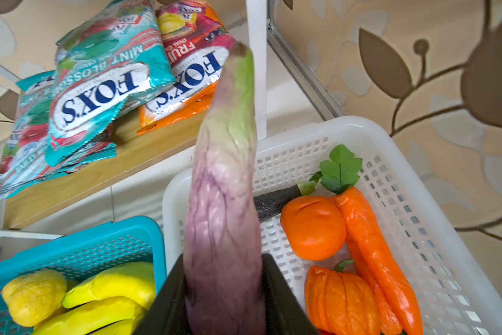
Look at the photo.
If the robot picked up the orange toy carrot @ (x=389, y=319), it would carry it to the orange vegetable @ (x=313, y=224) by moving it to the left in the frame.
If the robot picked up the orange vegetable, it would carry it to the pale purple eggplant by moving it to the left in the frame.
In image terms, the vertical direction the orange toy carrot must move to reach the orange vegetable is up.
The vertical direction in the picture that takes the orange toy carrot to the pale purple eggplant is up.
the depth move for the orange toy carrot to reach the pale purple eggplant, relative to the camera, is closer
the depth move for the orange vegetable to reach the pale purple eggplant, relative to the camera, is closer
